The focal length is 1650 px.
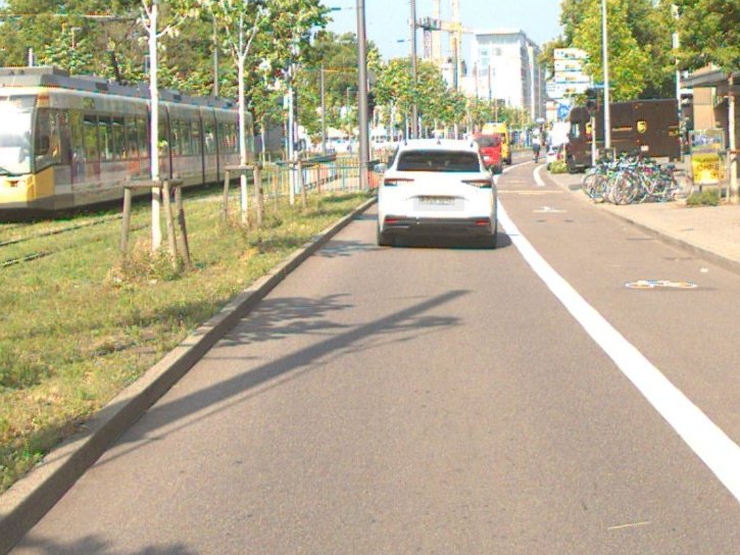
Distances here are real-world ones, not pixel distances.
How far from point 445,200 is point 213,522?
17.3 metres

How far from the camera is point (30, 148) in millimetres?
39401

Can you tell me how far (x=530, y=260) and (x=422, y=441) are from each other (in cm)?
1427

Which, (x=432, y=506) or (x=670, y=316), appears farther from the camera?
(x=670, y=316)

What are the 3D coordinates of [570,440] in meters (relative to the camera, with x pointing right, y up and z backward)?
(1.06, -0.82, -8.75)

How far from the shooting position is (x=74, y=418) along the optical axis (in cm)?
880

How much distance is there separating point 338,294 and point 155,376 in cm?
701

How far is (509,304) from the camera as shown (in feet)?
53.1

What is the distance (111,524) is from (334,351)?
5.65 metres

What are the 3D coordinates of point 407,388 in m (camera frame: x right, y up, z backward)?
(0.25, -0.67, -10.59)

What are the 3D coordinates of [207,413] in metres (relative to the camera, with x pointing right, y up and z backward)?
(-0.93, -0.74, -9.65)

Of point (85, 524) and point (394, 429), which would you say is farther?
point (394, 429)

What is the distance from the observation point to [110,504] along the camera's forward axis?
7.25 m

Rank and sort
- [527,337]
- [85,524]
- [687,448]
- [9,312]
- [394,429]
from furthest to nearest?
[9,312], [527,337], [394,429], [687,448], [85,524]

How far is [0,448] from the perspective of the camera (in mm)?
7748

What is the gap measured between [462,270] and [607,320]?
5.83m

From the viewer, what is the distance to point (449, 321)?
1461 centimetres

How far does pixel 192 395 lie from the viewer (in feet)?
33.8

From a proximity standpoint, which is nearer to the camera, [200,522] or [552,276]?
[200,522]

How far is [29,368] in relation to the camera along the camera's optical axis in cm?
1047

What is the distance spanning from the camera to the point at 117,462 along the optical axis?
811cm

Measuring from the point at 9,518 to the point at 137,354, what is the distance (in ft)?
17.3

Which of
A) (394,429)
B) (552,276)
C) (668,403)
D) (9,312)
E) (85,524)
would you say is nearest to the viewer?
(85,524)
